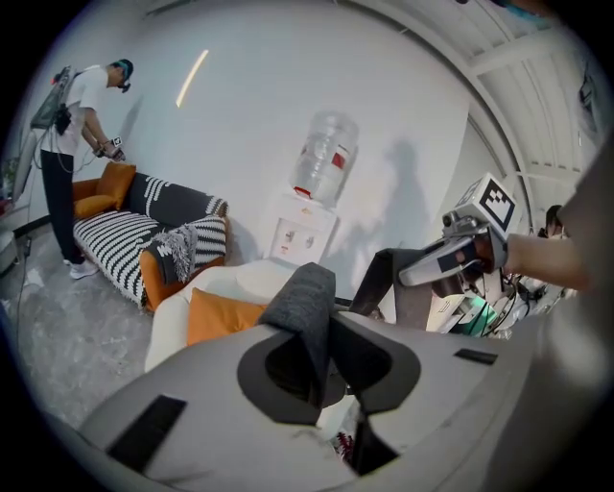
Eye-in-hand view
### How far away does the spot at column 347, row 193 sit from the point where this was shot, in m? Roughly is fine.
0.94 m

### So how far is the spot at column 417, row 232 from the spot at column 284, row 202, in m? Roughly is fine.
1.14 m

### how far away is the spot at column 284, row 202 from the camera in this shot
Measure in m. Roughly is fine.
0.64 m

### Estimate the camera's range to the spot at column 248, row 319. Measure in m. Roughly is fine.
0.45 m

